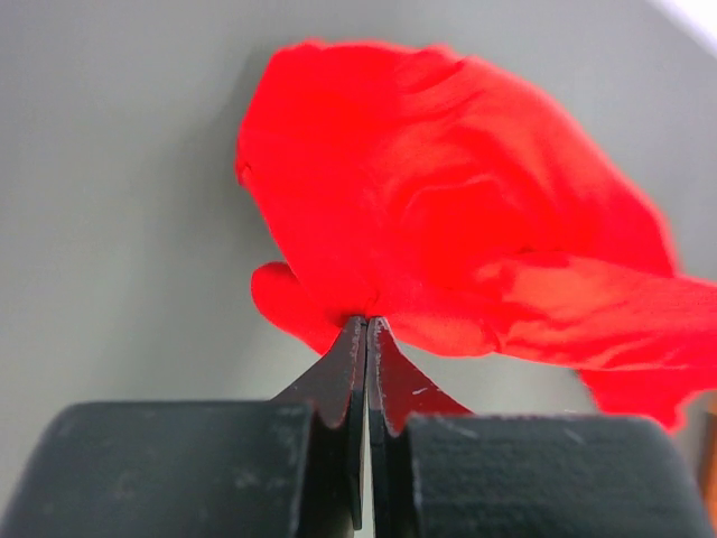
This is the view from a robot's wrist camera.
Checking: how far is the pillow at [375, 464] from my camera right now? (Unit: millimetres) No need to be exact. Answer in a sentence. I don't see a pillow.
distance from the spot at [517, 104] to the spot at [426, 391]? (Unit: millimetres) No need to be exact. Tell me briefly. About 393 millimeters.
